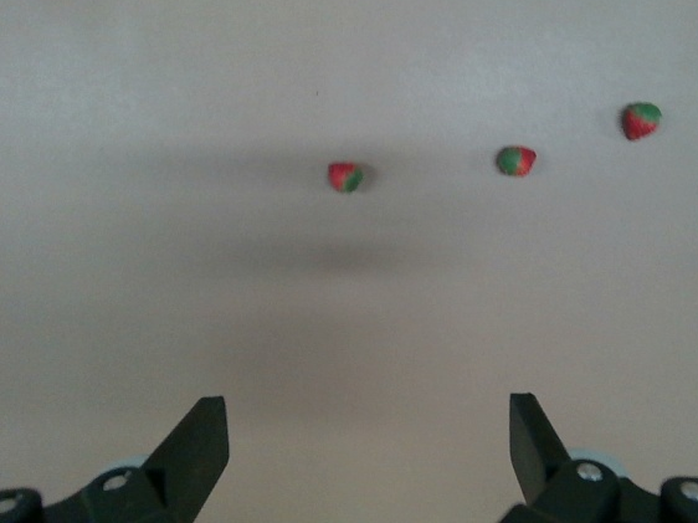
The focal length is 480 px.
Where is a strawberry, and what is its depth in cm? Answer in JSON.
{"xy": [641, 116], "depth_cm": 45.7}
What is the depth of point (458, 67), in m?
0.481
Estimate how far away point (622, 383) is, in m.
0.540
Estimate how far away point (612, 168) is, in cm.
49.0
